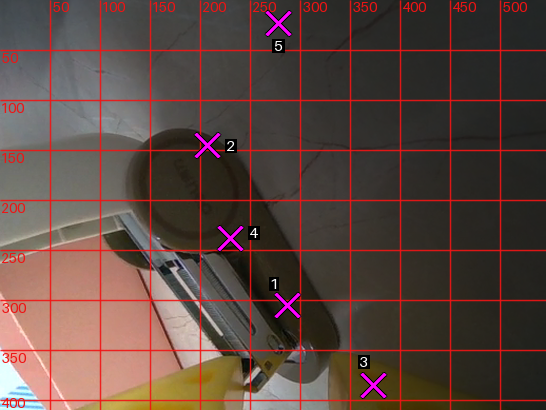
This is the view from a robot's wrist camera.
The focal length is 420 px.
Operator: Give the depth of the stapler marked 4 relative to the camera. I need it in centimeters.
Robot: 8.5 cm
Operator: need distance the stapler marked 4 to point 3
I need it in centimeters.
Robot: 3.9 cm
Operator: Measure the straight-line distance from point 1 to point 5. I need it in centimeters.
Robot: 5.5 cm
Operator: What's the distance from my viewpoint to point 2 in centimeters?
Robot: 8.7 cm
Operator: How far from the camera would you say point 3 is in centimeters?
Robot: 7.2 cm
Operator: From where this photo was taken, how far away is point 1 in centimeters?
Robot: 8.7 cm
